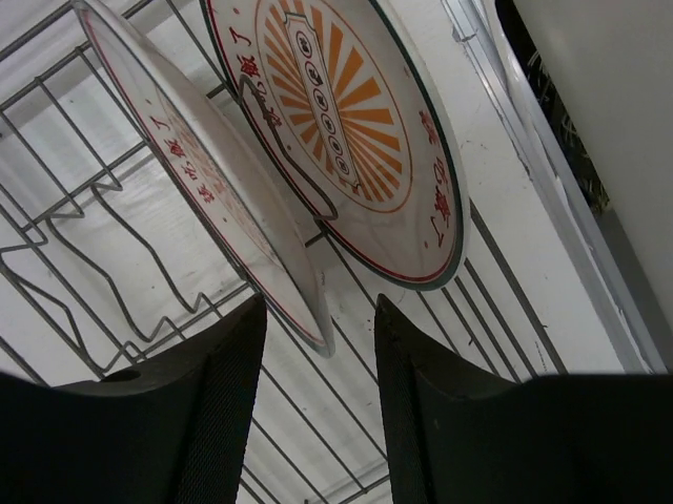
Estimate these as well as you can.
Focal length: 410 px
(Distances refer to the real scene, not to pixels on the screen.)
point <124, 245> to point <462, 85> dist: 25.7 cm
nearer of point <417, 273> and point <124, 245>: point <417, 273>
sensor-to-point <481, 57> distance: 27.4 cm
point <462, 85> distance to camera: 27.6 cm
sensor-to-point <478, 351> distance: 32.5 cm
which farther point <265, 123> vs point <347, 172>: point <265, 123>
